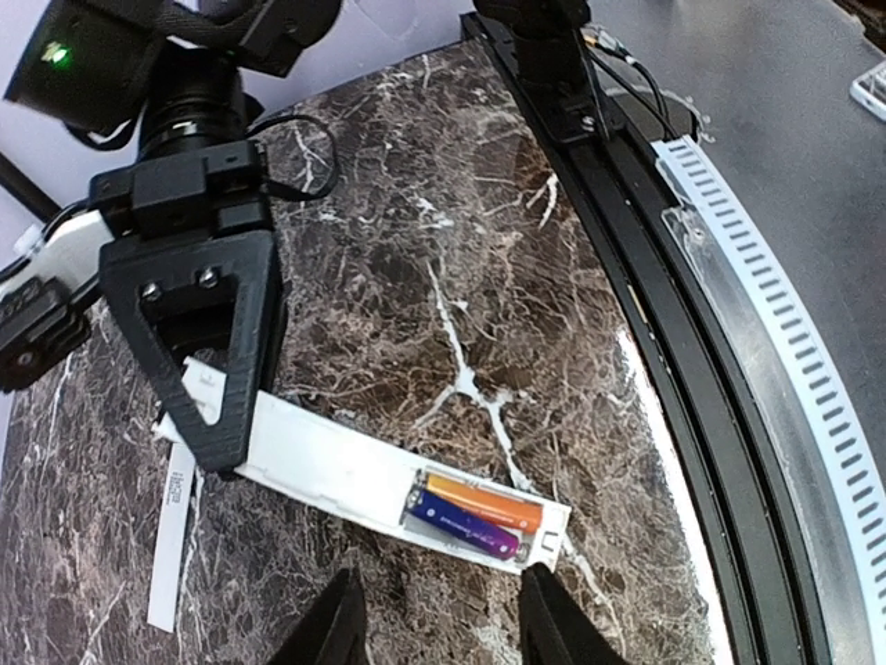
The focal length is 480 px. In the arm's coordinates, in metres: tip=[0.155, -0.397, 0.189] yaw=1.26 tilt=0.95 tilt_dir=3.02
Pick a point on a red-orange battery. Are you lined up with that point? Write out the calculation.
Red-orange battery: pixel (512, 513)
Going straight down, the gripper lands at: (521, 576)
Error right in the image ≈ 0.009 m
Error up in the image ≈ 0.024 m
Image right, in the arm's axes = (cos(yaw), sin(yaw)) = (cos(1.26), sin(1.26)) = (0.306, 0.952)
Image up, in the arm's axes = (-sin(yaw), cos(yaw)) = (-0.952, 0.306)
Move = error right · image right + error up · image up = 0.009 · (0.306, 0.952) + 0.024 · (-0.952, 0.306) = (-0.020, 0.016) m
Target = tip + move = (0.155, -0.397) + (-0.020, 0.016) = (0.135, -0.381) m
Length of the move = √((-0.020)² + 0.016²) = 0.026 m
Lined up (within 0.02 m)? 0.026 ≥ 0.02, so no
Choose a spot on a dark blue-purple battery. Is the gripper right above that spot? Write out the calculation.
Dark blue-purple battery: pixel (500, 543)
Going straight down, the gripper lands at: (521, 576)
Error right in the image ≈ 0.004 m
Error up in the image ≈ 0.013 m
Image right, in the arm's axes = (cos(yaw), sin(yaw)) = (cos(1.26), sin(1.26)) = (0.306, 0.952)
Image up, in the arm's axes = (-sin(yaw), cos(yaw)) = (-0.952, 0.306)
Move = error right · image right + error up · image up = 0.004 · (0.306, 0.952) + 0.013 · (-0.952, 0.306) = (-0.011, 0.008) m
Target = tip + move = (0.155, -0.397) + (-0.011, 0.008) = (0.144, -0.389) m
Length of the move = √((-0.011)² + 0.008²) = 0.014 m
Lined up (within 0.02 m)? 0.014 < 0.02, so yes
